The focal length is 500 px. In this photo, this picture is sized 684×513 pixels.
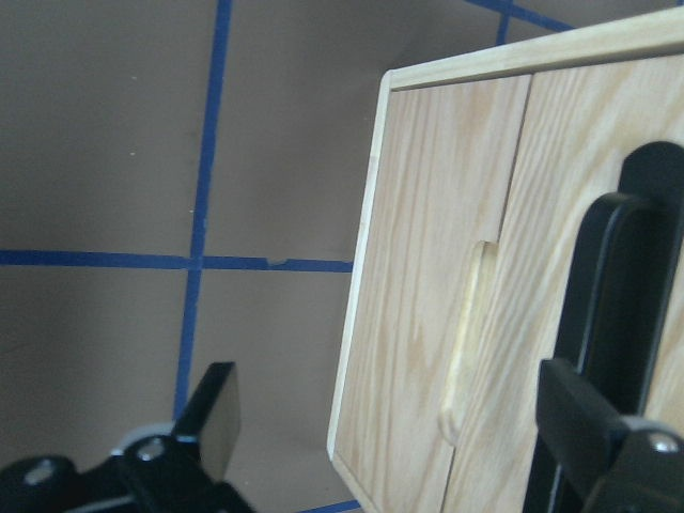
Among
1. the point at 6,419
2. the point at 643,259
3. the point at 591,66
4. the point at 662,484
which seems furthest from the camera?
the point at 6,419

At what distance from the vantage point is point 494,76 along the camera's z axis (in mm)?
287

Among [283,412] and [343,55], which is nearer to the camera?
[343,55]

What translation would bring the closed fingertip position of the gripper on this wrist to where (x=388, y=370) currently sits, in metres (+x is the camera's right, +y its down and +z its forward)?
(0.016, 0.046, 0.206)

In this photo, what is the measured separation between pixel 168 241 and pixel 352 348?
0.557 feet

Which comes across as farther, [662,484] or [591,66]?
[591,66]

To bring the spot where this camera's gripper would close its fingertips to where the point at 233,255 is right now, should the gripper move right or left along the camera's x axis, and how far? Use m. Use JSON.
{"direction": "left", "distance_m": 0.100}

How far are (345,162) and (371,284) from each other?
0.099 m

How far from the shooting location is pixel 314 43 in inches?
14.46

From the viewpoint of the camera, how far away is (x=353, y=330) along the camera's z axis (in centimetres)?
41.9

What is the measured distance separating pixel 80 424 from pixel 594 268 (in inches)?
13.79

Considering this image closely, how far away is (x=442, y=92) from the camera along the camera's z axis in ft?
1.062

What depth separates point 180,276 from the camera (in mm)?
364

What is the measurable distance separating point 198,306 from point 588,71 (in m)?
0.293

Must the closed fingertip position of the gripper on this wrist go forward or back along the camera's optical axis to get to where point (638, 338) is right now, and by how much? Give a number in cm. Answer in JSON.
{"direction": "forward", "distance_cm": 3.7}

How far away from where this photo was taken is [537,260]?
24.5 cm

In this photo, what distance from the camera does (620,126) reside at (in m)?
0.212

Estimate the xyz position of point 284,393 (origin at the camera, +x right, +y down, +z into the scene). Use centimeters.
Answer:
(-5.6, 11.8, 42.4)

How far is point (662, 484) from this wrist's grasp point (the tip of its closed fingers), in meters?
0.084

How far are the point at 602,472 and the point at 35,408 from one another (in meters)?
0.362

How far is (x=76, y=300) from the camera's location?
0.337m

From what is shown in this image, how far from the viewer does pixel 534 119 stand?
0.827 feet

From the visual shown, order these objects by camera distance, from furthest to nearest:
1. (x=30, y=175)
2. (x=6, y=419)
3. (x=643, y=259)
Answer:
1. (x=6, y=419)
2. (x=30, y=175)
3. (x=643, y=259)

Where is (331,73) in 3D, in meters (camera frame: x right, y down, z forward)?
(-0.014, -0.137, 0.378)

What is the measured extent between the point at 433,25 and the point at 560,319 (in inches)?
11.36

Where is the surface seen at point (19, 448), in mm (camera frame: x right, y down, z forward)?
(-228, 133, 342)

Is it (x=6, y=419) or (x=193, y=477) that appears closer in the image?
(x=193, y=477)
